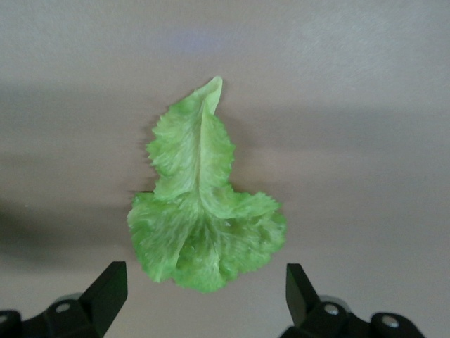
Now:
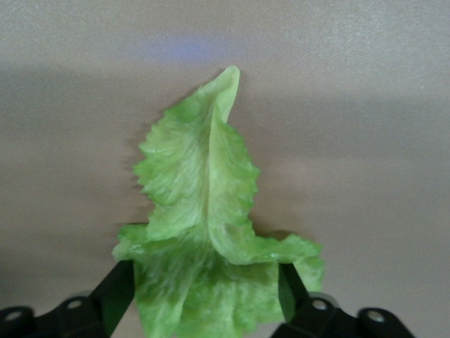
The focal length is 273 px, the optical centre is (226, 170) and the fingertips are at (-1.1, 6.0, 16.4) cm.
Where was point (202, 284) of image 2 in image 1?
[195, 239]
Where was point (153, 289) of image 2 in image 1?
[158, 240]
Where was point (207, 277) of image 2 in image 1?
[199, 233]
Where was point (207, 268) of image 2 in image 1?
[198, 226]
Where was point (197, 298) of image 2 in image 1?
[191, 250]
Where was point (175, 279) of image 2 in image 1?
[174, 232]
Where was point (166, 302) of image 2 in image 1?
[167, 250]
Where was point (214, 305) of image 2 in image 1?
[204, 254]
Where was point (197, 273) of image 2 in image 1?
[191, 230]
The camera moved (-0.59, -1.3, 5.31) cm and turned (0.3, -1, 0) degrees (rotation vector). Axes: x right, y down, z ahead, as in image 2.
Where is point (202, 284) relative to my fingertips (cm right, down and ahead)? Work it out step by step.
Same point in image 1: (195, 239)
Lens distortion: small
Corrected for the turn = (195, 239) rotated by (-0.3, 1, 0) degrees = (200, 240)
Parallax in y = 240 - 284 = -44 px
Pixels from centre = 240 - 170 = 70 px
Depth = (focal length × move down - pixels from centre × move ahead) / parallax = (273 × (-1.3) - 70 × 5.31) / (-44) = (-354.9 - 371.7) / (-44) = -726.6 / (-44) = 16.5 cm
Right of the camera = (x - centre x) × depth / focal length = (202 - 226) × 16.5 / 273 = -1.5 cm
Down from the camera = (y - centre y) × depth / focal length = (284 - 170) × 16.5 / 273 = 6.9 cm
Offset = (right, down, depth) - fingertips = (-1.5, 6.9, 16.5) - (-1.1, 6.0, 16.4) = (-0.4, 0.9, 0.1) cm
Between the fingers? yes
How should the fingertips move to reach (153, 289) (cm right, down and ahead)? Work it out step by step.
Same point in image 1: (158, 240)
Lens distortion: small
Corrected for the turn = (158, 240) rotated by (-0.3, 1, 0) degrees = (163, 241)
Parallax in y = 241 - 289 = -48 px
Pixels from centre = 241 - 170 = 71 px
Depth = (focal length × move down - pixels from centre × move ahead) / parallax = (273 × (-1.3) - 71 × 5.31) / (-48) = (-354.9 - 377.01) / (-48) = -731.91 / (-48) = 15.2 cm
Right of the camera = (x - centre x) × depth / focal length = (153 - 226) × 15.2 / 273 = -4.1 cm
Down from the camera = (y - centre y) × depth / focal length = (289 - 170) × 15.2 / 273 = 6.6 cm
Offset = (right, down, depth) - fingertips = (-4.1, 6.6, 15.2) - (-1.1, 6.0, 16.4) = (-3.0, 0.6, -1.2) cm
Between the fingers? maybe
